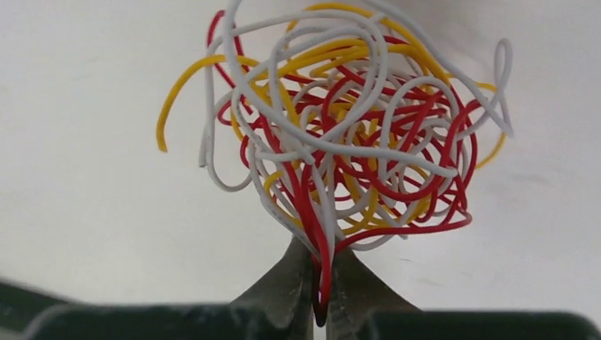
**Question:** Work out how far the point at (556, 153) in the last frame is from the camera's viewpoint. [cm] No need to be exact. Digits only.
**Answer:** 17

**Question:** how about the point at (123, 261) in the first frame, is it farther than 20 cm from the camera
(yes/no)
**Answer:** yes

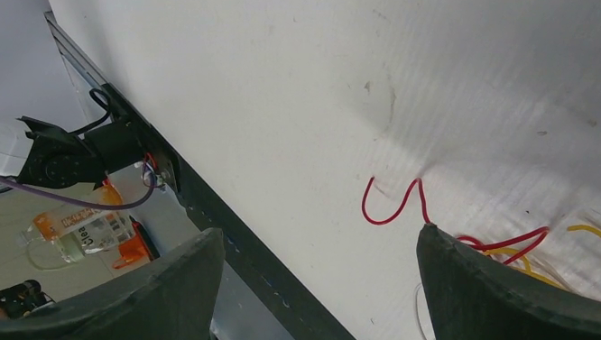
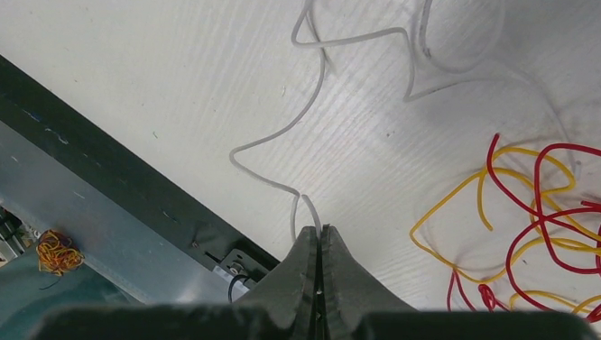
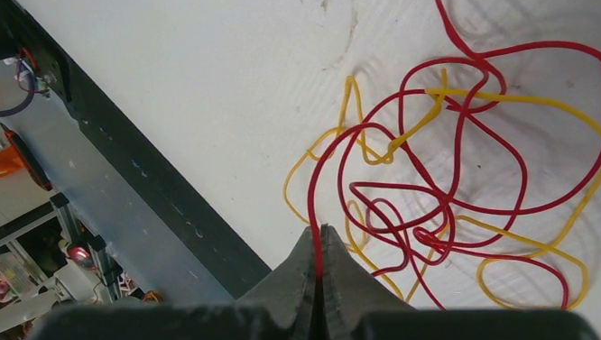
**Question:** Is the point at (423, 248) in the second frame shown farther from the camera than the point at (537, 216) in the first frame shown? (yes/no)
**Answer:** no

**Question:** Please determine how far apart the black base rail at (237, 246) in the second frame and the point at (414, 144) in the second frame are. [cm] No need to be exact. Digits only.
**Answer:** 32

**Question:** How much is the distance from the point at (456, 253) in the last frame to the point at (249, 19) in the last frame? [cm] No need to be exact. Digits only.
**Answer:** 16

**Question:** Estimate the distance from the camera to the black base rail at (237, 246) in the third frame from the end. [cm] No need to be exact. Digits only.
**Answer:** 47

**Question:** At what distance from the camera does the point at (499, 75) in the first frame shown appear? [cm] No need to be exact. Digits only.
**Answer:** 16

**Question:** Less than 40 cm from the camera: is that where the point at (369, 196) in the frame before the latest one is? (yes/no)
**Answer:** yes

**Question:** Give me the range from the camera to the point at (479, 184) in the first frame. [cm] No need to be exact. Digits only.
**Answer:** 19

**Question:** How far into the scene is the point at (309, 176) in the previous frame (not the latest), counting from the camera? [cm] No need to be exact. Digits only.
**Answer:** 24

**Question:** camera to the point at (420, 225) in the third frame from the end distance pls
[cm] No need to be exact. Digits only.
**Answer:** 22

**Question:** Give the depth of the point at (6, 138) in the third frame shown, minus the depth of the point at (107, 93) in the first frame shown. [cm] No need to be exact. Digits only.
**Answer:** 25

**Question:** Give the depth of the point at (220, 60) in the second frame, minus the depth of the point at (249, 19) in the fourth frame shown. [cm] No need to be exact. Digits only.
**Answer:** 10

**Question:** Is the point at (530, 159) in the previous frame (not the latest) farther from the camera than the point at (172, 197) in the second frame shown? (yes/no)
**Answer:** no

